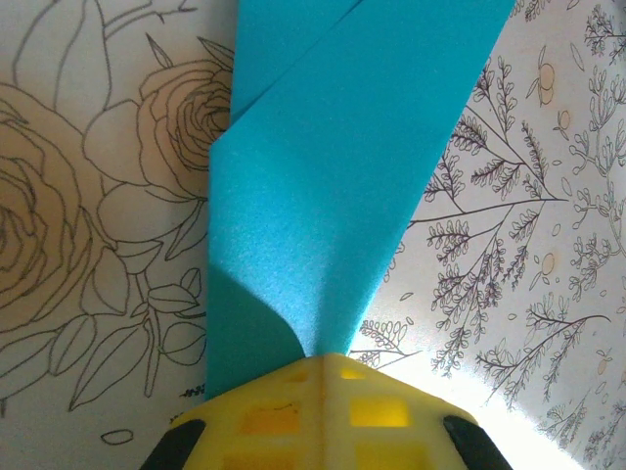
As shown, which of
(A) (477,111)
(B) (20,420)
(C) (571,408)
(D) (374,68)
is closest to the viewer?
(B) (20,420)

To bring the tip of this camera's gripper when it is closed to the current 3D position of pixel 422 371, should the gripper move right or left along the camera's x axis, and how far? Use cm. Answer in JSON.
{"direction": "right", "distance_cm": 3.1}

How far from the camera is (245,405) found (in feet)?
0.23

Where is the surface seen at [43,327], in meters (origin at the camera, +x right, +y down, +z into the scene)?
(-0.046, 0.015, 0.063)

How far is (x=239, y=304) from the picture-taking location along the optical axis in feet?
0.25

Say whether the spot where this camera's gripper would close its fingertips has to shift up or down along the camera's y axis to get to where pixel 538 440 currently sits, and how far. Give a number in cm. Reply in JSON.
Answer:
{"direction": "down", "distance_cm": 5.6}

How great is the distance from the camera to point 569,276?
0.529 feet

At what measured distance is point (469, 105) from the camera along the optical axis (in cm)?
11.2

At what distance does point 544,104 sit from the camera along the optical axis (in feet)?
0.43

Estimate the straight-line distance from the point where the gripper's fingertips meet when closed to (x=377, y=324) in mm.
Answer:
21

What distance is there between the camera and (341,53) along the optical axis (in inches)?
3.14

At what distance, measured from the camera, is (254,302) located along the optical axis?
7.9 cm

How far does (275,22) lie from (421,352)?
0.10 metres

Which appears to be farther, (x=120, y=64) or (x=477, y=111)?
(x=477, y=111)

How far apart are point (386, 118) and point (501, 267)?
0.07 m

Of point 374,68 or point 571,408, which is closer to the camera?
point 374,68

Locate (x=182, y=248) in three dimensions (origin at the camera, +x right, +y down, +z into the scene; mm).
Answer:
(-26, 2, 73)

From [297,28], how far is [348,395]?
0.07 metres

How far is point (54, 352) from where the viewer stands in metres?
0.06

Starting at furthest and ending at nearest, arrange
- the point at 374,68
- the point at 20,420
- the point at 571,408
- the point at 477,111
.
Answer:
the point at 571,408 > the point at 477,111 > the point at 374,68 > the point at 20,420

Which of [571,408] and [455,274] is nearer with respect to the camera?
[455,274]

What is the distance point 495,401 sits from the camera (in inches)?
5.63

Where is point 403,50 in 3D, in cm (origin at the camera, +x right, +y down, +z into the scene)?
(2.0, -4.3, 8.7)

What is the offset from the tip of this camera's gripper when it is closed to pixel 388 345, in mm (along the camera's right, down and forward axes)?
(19, -3, 14)

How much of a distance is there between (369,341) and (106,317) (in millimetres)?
65

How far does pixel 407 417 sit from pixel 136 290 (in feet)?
0.18
